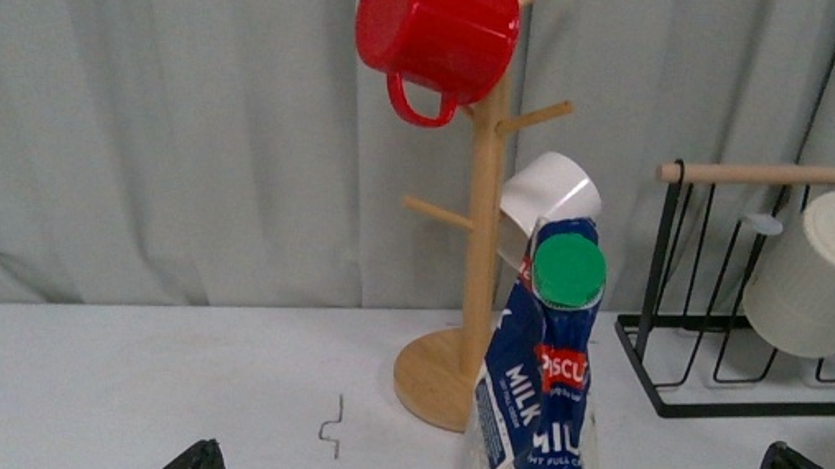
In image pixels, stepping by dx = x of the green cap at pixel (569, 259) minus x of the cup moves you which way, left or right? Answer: Right.
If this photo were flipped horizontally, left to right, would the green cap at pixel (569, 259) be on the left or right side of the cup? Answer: Left.
